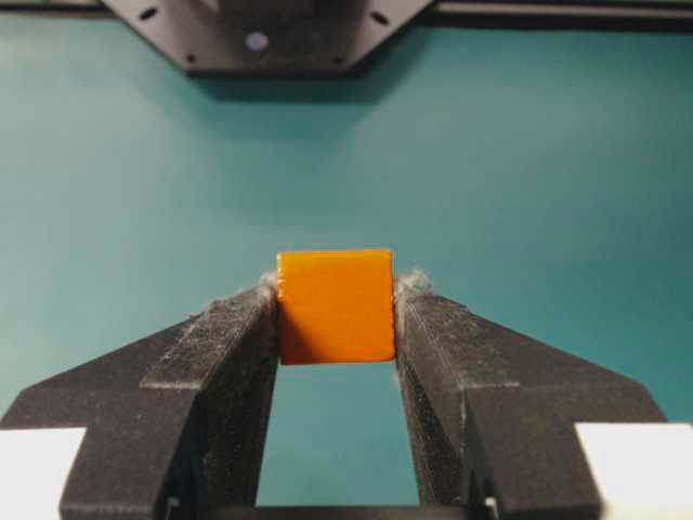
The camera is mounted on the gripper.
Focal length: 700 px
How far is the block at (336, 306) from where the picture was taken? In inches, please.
Roughly 6.2 inches.

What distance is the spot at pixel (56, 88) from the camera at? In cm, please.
Its depth is about 37.3 centimetres.

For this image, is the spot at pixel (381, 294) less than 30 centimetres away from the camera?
yes

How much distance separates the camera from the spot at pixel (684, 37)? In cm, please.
Its depth is about 40.8 centimetres.

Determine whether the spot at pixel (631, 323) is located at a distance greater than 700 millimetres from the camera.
no

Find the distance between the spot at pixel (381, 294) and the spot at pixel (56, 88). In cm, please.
It comes to 28.9 centimetres.

